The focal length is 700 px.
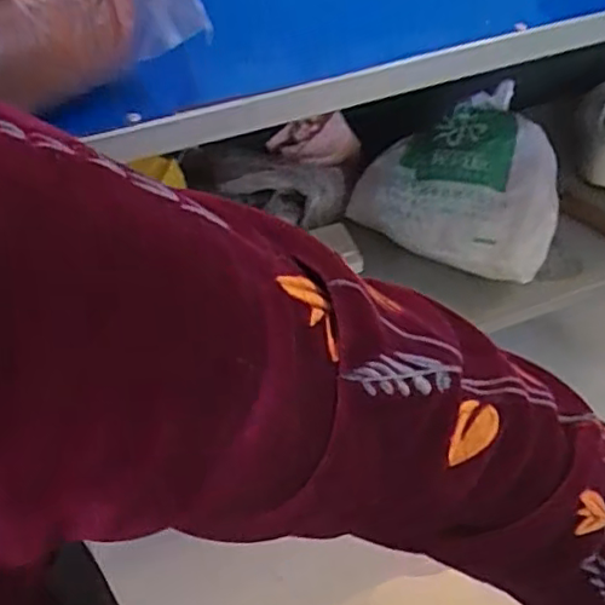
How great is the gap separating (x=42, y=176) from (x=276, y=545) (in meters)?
1.199

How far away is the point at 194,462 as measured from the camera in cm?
17.1

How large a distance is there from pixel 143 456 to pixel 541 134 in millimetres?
956

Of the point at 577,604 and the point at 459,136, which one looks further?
the point at 459,136

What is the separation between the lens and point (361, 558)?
127.5 centimetres

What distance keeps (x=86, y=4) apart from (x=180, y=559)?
997mm

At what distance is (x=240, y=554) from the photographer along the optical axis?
1229 mm

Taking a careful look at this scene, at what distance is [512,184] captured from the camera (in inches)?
38.87

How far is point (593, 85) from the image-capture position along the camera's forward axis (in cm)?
136.1

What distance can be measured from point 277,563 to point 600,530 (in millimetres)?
1064

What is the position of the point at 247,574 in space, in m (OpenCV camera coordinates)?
(-0.100, 0.494, 1.232)

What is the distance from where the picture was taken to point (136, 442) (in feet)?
0.546

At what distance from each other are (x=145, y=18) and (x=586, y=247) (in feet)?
2.897

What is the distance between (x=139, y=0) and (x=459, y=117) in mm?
640

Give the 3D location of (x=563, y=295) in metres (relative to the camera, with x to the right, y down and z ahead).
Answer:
(0.394, -0.008, 1.090)

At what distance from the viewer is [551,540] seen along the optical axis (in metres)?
0.258

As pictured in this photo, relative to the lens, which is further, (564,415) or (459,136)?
(459,136)

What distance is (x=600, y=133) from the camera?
3.996 ft

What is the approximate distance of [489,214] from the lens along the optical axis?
0.988 metres

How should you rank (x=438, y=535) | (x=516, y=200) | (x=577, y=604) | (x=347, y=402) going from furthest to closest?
(x=516, y=200), (x=577, y=604), (x=438, y=535), (x=347, y=402)

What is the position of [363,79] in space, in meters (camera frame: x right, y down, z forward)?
(0.048, -0.176, 0.571)

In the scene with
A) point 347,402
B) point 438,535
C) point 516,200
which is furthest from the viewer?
point 516,200

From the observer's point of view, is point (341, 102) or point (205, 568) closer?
point (341, 102)
